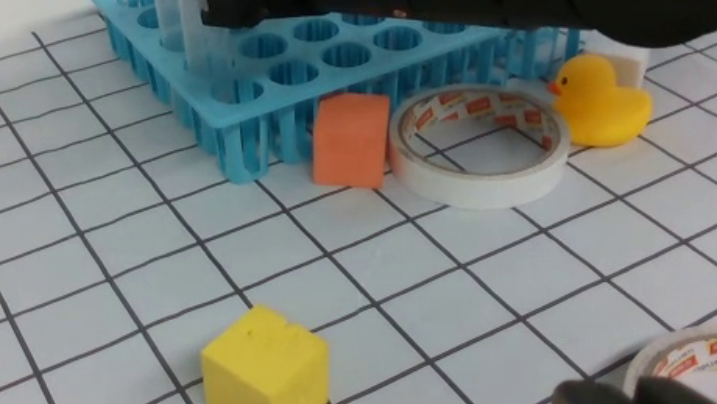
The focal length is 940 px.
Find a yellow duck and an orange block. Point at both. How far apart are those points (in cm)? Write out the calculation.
Yellow duck: at (599, 103), depth ≈ 50.4 cm
Orange block: at (349, 141), depth ≈ 47.9 cm
Offset across the image ≈ 13.5 cm
Depth offset = 50.4 − 47.9 = 2.5 cm
Total distance = √(offset across the image² + depth offset²) = √(13.5² + 2.5²) = 13.7 cm
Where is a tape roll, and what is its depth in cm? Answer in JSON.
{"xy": [477, 144], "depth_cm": 52.3}
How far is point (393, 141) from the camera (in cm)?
49.7
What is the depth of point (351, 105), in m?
0.49
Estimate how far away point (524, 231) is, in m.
0.46
